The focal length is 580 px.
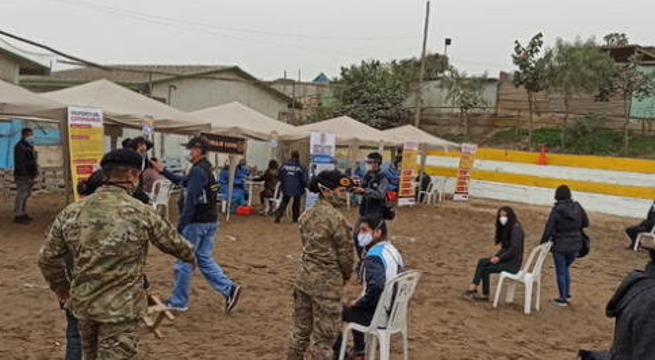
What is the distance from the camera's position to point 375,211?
22.0 feet

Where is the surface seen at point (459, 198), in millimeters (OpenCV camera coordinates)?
(4564, 632, 19875)

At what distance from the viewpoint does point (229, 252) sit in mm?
9509

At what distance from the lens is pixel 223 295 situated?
239 inches

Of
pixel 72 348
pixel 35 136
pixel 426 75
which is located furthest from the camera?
pixel 426 75

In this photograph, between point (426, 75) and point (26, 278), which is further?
point (426, 75)

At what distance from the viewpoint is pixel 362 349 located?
488 cm

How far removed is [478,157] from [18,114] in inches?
696

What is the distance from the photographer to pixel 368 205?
6.87m

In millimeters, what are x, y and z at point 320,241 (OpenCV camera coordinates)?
(-49, 413, 3874)

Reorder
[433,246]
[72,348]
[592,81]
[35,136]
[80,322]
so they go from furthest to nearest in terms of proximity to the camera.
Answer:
[592,81]
[35,136]
[433,246]
[72,348]
[80,322]

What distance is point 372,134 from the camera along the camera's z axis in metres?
16.9

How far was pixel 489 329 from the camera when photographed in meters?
6.16

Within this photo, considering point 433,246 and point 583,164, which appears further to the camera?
point 583,164

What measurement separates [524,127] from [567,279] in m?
20.7

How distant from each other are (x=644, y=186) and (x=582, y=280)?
11.7 m

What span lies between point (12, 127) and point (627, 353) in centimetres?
1846

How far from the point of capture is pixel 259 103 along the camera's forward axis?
25079mm

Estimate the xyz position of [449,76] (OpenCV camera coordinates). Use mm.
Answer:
(6080, -5130, 28611)

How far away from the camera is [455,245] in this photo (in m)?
11.6

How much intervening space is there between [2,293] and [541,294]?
22.0ft

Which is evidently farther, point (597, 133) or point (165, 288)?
point (597, 133)

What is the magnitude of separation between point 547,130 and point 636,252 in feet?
48.2
